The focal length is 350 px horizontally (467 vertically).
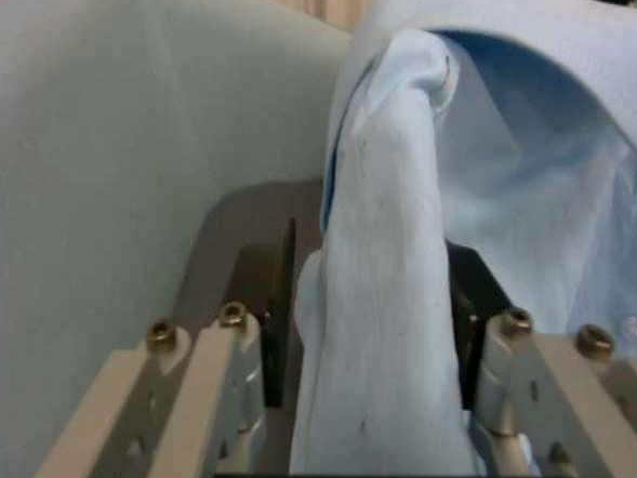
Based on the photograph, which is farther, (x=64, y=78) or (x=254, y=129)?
(x=254, y=129)

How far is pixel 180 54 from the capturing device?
58.3cm

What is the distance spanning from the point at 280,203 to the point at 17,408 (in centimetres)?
45.9

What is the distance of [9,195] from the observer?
13.75 inches

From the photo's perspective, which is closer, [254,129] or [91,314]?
[91,314]

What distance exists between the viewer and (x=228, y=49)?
581mm

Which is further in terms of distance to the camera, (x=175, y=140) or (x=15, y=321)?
(x=175, y=140)

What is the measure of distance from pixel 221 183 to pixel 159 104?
0.185 meters

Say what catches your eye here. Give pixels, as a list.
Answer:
- folded cloth (385, 301)

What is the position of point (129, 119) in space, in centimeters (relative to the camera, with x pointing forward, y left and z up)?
(51.3, 28.0, 13.2)

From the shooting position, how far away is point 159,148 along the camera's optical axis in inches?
22.81

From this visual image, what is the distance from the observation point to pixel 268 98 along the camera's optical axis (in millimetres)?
630

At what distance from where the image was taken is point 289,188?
724mm

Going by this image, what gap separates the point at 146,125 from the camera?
550 mm

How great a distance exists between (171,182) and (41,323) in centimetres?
27.9

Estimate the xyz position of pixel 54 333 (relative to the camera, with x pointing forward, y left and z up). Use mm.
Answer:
(394, 303, -81)

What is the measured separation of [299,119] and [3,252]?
453 millimetres

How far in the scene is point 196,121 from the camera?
651 mm
